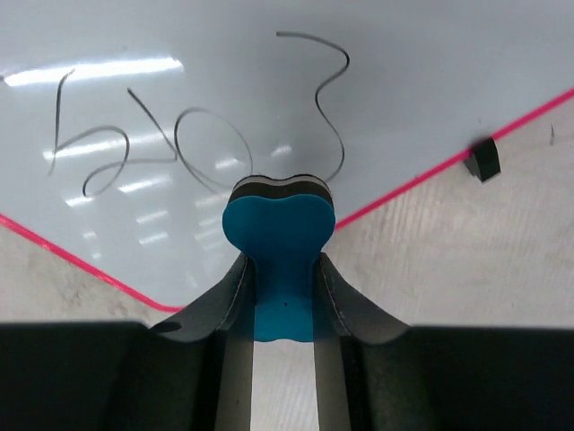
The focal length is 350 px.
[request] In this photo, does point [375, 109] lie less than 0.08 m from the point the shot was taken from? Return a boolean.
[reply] false
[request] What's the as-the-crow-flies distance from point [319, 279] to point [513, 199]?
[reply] about 0.197 m
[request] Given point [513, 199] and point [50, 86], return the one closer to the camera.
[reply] point [50, 86]
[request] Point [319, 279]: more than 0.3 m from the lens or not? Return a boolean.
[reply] false
